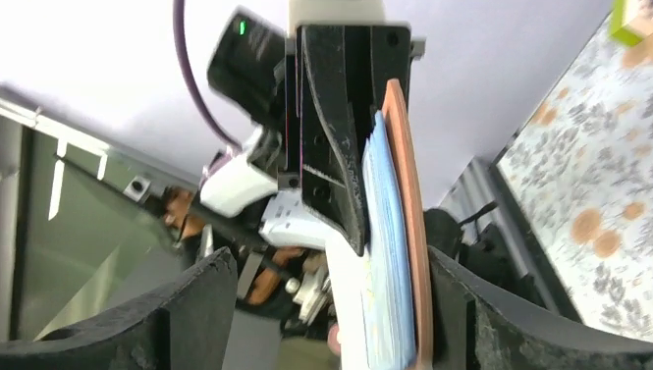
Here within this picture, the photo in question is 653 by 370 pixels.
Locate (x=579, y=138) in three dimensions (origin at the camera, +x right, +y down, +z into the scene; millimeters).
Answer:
(311, -56, 520)

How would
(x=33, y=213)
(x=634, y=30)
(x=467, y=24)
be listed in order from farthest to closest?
1. (x=33, y=213)
2. (x=467, y=24)
3. (x=634, y=30)

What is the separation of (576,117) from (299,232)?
0.389 meters

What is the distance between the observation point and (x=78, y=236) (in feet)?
10.089

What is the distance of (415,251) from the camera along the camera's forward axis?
12.9 centimetres

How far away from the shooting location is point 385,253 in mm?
139

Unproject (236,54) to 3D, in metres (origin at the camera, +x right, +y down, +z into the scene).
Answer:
(-0.062, -0.090, 0.297)

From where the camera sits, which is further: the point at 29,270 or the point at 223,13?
the point at 29,270

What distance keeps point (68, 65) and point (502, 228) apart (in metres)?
0.810

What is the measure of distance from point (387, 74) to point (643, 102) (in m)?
0.378

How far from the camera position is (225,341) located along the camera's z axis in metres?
0.130

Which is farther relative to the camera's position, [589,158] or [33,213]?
[33,213]

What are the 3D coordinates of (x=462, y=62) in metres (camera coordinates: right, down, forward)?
(0.228, -0.206, 0.721)

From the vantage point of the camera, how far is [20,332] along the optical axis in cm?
362.1

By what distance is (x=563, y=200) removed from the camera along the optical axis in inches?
19.58

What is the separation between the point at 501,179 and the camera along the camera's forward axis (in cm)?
66.4

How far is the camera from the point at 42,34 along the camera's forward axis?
77.7 centimetres

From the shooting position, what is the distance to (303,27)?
0.724 ft

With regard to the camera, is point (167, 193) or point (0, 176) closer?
point (167, 193)

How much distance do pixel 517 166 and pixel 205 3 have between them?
22.37 inches

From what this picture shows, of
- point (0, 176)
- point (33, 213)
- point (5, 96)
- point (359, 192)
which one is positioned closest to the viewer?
point (359, 192)

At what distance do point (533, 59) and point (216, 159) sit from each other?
21.13 inches

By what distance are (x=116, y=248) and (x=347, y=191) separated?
3344 millimetres
